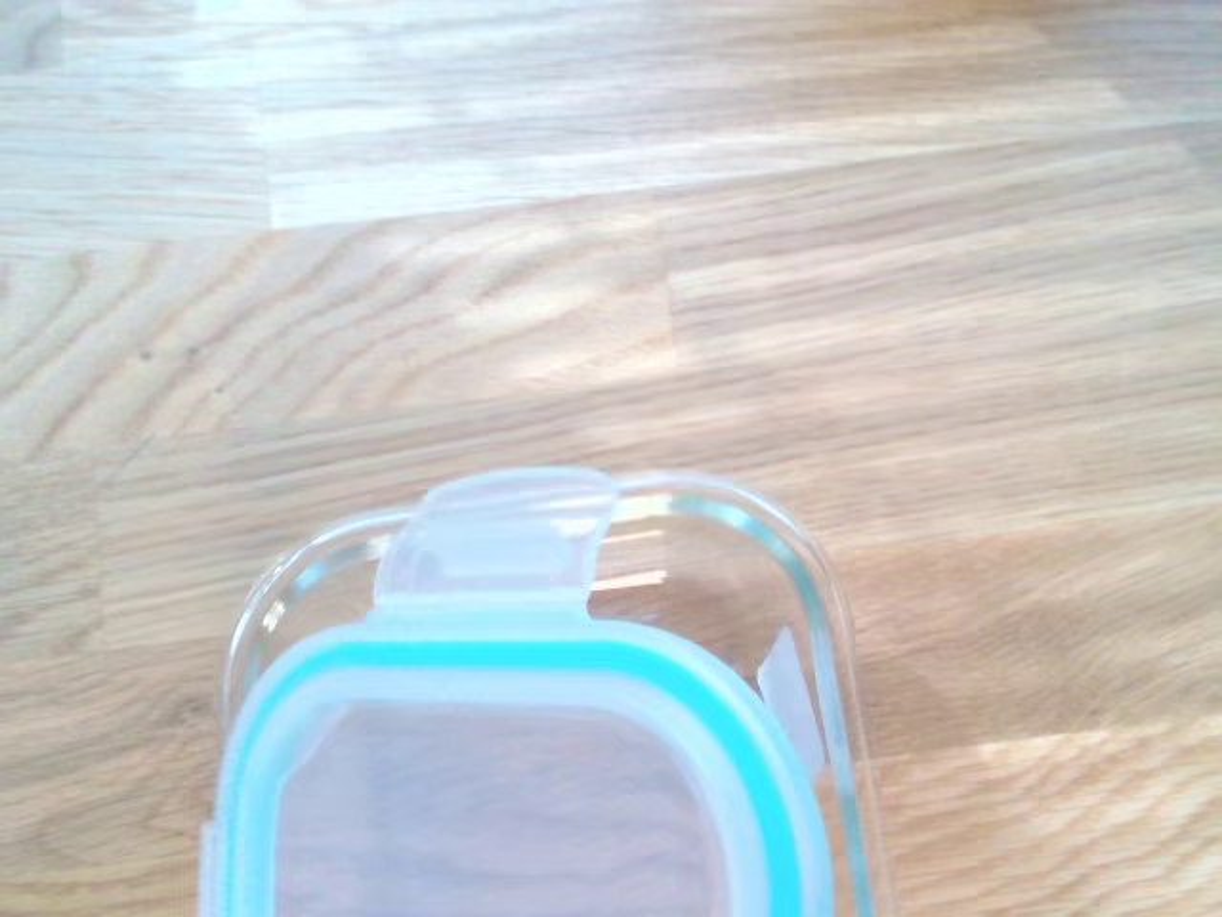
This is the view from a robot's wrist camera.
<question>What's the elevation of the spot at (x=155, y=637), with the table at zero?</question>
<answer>0.000 meters.</answer>
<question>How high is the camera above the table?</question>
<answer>0.293 meters.</answer>
